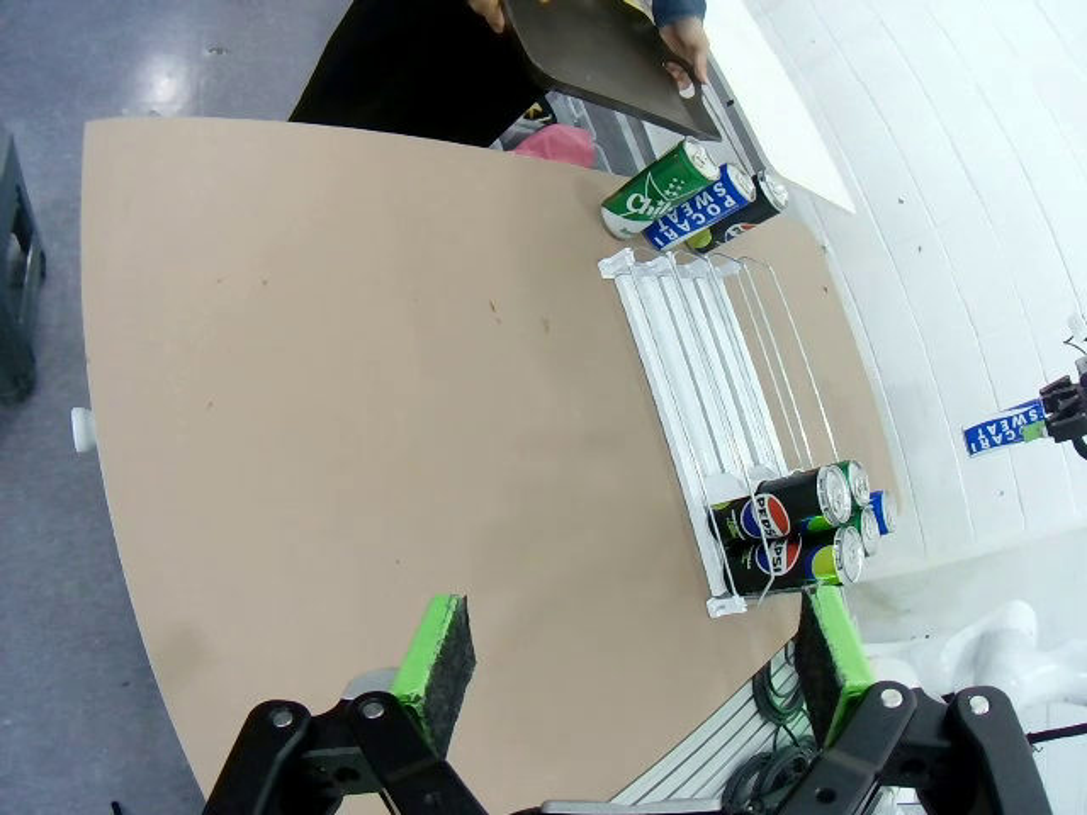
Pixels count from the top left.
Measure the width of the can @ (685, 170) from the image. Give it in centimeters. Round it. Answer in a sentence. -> To fit around the can @ (685, 170), the fingers should spread 4 centimeters.
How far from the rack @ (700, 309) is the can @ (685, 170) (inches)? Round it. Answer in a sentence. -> The vector from the can @ (685, 170) to the rack @ (700, 309) has a length of 8 inches.
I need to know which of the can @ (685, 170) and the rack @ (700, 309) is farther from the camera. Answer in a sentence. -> In this photo, of the can @ (685, 170) and the rack @ (700, 309), the more distant one is the rack.
